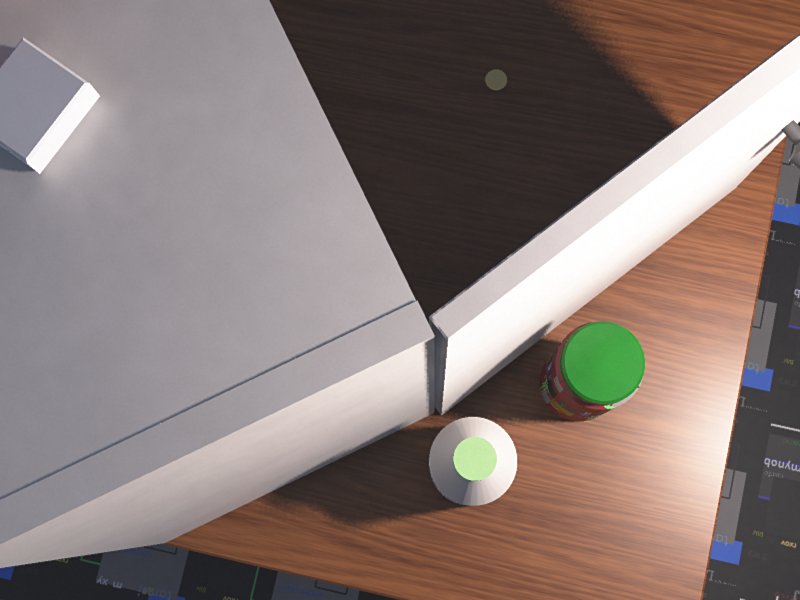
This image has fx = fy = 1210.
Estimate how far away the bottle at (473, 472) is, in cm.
86.6
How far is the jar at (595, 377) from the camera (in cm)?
84.8
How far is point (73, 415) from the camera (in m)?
0.533
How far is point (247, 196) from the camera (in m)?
0.548
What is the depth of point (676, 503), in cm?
97.7
